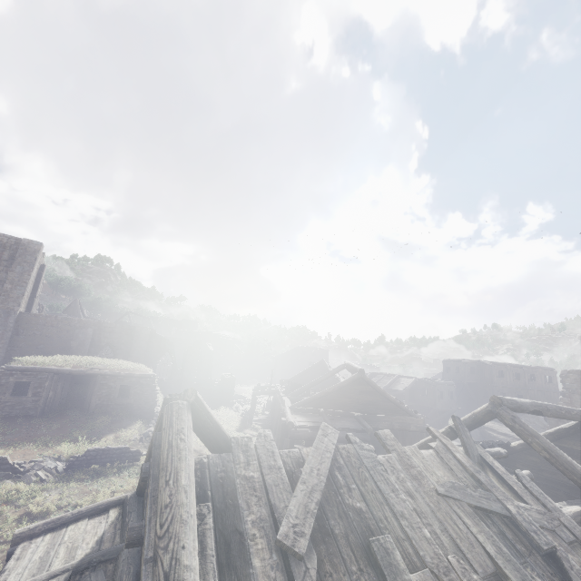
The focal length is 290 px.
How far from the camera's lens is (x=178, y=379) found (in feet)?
98.9

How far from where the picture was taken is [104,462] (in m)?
14.5

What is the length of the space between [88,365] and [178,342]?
1168 inches

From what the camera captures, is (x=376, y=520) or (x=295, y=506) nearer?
(x=295, y=506)

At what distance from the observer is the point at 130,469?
14445 millimetres

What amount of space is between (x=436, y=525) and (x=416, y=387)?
34462 mm

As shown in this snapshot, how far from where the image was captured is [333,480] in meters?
4.77

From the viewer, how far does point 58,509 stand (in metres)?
11.3

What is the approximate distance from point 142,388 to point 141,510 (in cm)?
1526

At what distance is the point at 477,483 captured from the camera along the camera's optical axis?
18.8 ft

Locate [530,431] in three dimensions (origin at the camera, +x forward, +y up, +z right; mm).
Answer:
(7930, -3853, 6554)

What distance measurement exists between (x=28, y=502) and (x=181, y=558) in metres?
13.5

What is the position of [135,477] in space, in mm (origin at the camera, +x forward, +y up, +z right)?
(13961, -8966, -7439)

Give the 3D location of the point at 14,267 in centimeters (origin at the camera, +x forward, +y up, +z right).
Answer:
(2366, 189, -2244)

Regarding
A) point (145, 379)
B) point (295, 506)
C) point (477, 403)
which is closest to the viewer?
point (295, 506)

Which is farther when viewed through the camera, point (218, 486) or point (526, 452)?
point (526, 452)

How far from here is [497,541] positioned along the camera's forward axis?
180 inches

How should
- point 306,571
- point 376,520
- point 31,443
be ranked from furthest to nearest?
point 31,443 > point 376,520 > point 306,571

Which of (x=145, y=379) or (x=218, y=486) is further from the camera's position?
(x=145, y=379)

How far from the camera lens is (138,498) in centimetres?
770

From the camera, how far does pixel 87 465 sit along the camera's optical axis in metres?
14.0

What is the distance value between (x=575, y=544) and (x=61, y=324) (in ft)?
105

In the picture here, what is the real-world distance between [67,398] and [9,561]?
1691 centimetres
